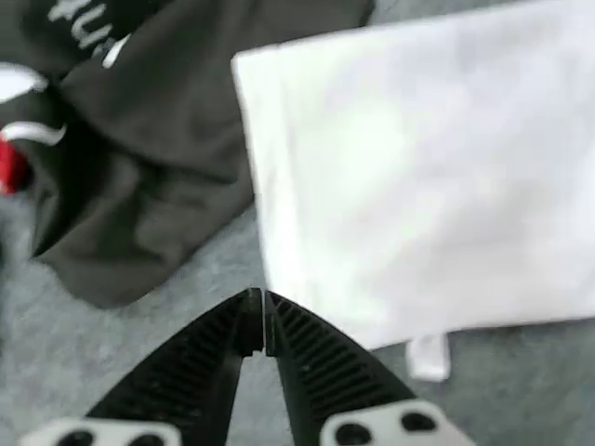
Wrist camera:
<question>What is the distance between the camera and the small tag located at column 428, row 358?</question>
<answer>Roughly 19.8 cm.</answer>
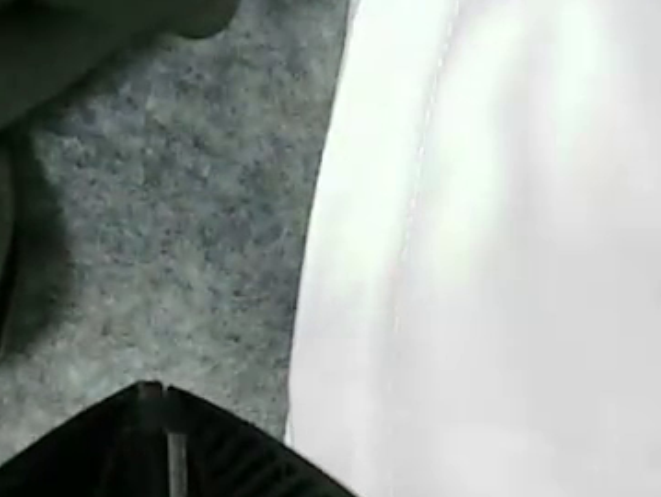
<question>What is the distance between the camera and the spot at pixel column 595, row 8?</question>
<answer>Roughly 16.2 cm.</answer>
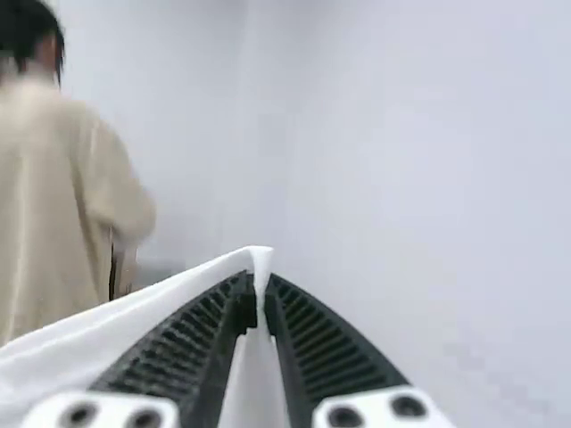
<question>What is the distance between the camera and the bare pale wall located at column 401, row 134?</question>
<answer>Roughly 71.2 cm.</answer>
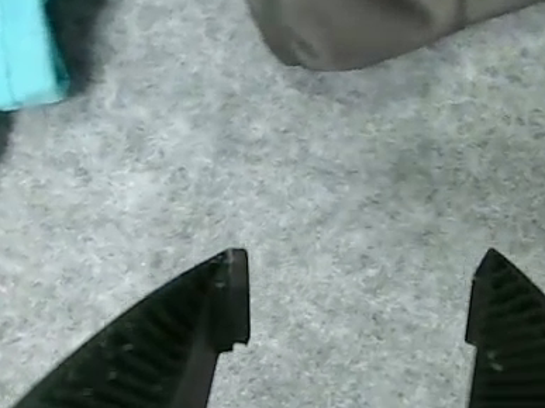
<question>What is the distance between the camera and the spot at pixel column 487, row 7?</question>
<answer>Roughly 16.5 cm.</answer>
